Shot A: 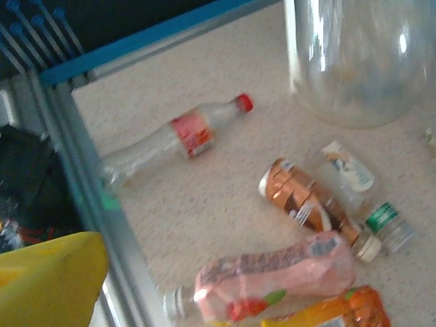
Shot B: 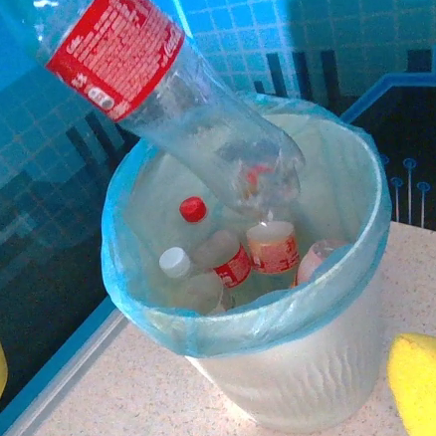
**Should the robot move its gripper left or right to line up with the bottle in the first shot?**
Right

